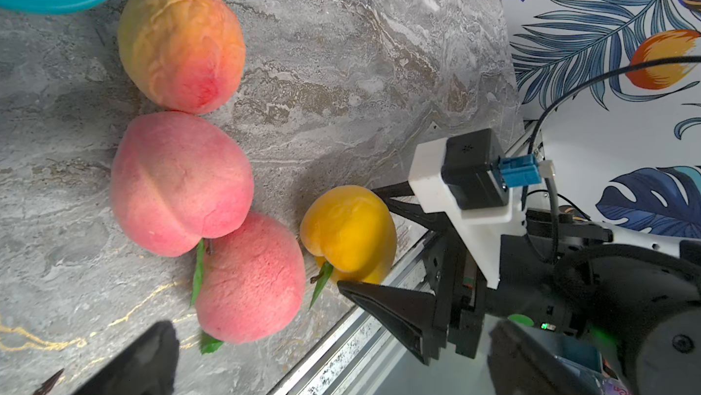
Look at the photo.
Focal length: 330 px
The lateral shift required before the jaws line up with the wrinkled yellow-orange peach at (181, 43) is 7.9 cm left.
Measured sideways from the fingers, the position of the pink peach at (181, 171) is 7.6 cm left.
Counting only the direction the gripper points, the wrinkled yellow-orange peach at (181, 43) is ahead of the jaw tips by 11.1 cm.
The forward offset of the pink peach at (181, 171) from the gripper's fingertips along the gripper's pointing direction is 8.0 cm.
